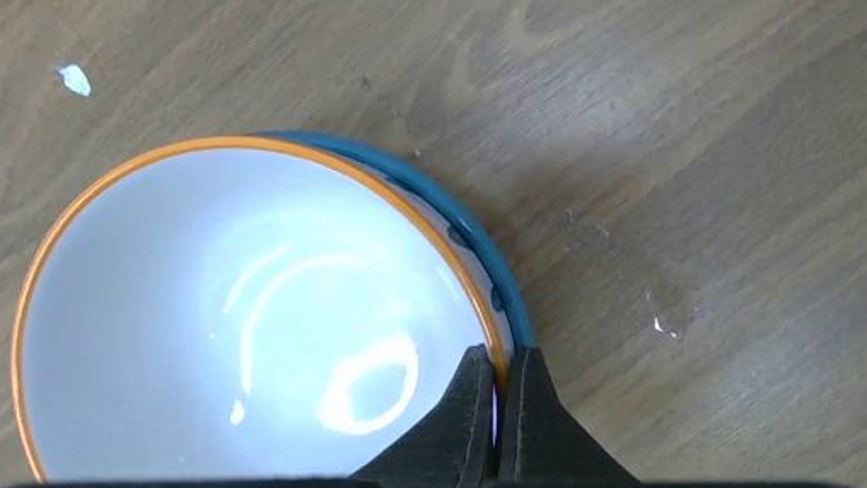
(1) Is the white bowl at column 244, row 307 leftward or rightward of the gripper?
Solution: Left.
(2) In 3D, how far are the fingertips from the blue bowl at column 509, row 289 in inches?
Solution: 0.7 inches.
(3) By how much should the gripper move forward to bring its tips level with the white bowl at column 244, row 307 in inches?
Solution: 1.2 inches.
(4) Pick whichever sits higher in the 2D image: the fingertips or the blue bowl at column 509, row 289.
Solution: The blue bowl at column 509, row 289.
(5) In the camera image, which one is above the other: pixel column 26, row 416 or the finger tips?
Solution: The finger tips.
